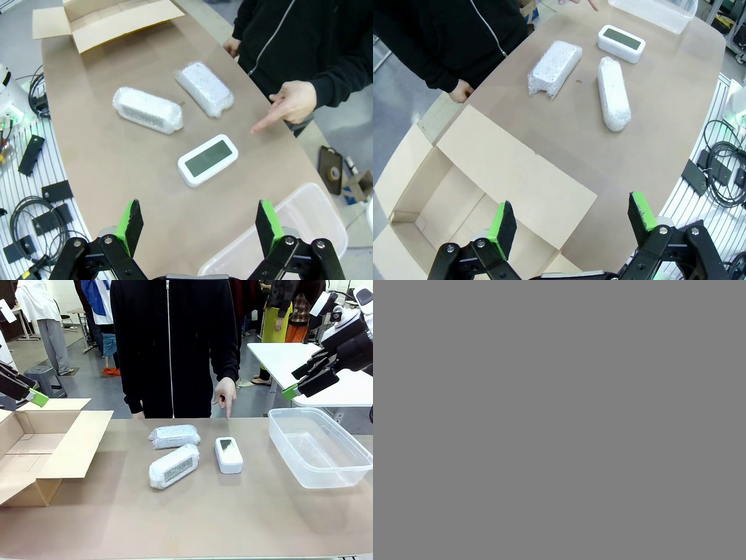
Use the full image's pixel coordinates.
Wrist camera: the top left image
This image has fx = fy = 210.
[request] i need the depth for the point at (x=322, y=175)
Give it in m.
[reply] It's roughly 1.486 meters from the lens.
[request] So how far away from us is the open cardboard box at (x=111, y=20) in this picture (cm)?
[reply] It's about 54.5 centimeters away.
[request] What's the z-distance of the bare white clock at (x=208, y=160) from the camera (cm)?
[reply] About 46.2 centimeters from the camera.
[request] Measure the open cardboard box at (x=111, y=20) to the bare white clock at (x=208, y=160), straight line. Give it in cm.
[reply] Just about 50.9 centimeters.
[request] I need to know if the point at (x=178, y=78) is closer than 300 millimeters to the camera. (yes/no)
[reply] no
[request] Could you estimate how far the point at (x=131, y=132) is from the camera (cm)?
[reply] About 52.6 centimeters.
